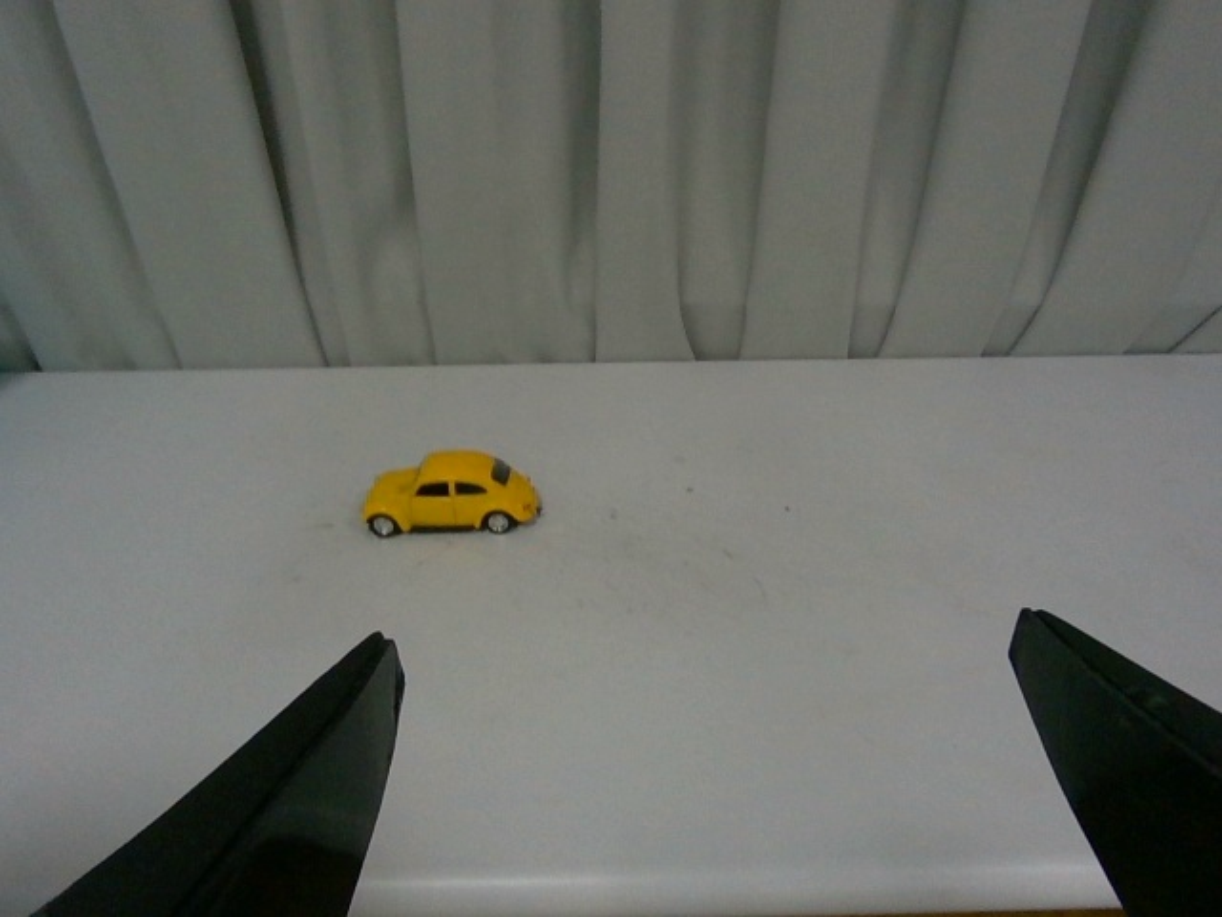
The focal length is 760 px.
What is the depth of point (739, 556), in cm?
50.5
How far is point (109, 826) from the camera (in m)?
0.360
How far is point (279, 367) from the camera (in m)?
0.712
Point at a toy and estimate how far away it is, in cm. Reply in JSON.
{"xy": [461, 491], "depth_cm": 48.9}
